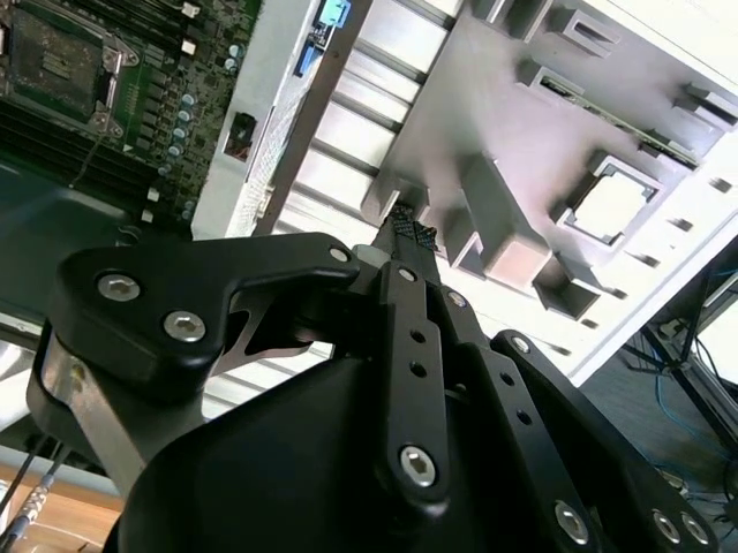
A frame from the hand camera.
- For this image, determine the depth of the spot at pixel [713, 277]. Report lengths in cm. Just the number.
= 116.7
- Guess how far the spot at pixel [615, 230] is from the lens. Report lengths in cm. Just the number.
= 36.6
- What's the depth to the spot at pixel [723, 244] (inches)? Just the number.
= 15.4
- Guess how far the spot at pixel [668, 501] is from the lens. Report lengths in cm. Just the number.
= 8.2
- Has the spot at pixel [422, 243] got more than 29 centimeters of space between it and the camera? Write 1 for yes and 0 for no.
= 0
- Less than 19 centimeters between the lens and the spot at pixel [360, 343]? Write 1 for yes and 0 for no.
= 1
